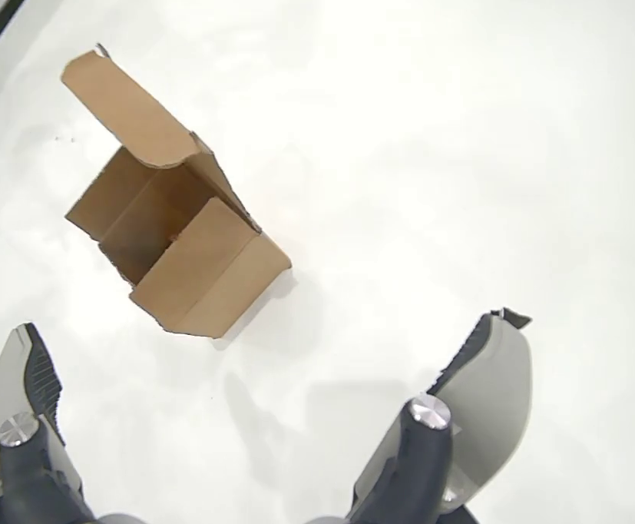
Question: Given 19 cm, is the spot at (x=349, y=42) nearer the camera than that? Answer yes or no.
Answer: No

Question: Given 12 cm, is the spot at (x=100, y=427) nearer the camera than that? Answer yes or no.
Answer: No

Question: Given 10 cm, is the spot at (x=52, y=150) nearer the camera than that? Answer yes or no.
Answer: No

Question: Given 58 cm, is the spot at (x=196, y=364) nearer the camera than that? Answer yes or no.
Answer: Yes

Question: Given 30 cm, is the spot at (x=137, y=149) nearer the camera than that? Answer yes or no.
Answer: Yes

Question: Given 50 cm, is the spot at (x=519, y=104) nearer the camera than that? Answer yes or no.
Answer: Yes

